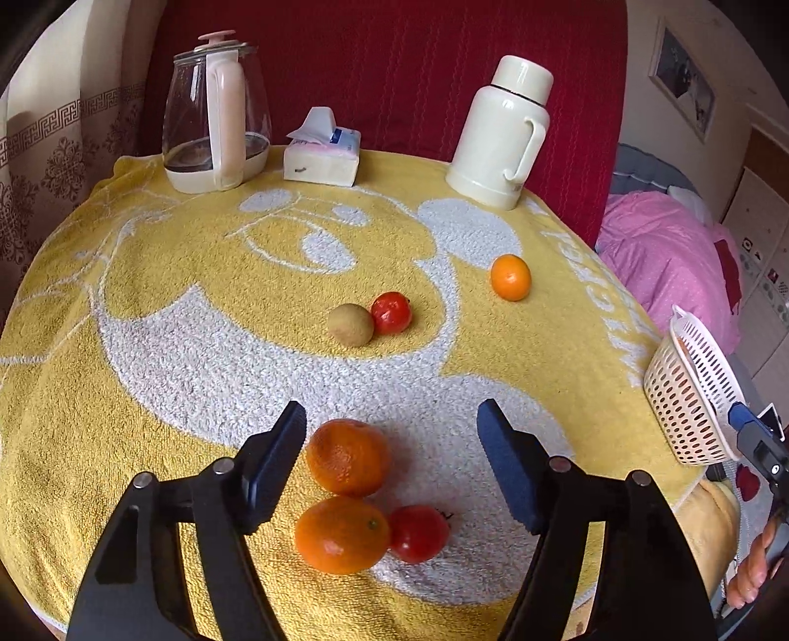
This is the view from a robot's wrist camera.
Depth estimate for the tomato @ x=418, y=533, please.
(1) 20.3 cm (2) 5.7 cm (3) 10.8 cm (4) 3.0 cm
3
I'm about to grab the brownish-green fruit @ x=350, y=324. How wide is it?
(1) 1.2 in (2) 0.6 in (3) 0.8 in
1
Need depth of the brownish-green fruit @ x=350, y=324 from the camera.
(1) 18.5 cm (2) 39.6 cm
1
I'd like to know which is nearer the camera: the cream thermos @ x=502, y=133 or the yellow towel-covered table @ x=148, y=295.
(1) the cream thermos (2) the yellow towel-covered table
2
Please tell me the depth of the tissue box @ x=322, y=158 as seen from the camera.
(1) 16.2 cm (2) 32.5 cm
2
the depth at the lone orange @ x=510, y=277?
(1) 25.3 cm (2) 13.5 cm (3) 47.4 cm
1
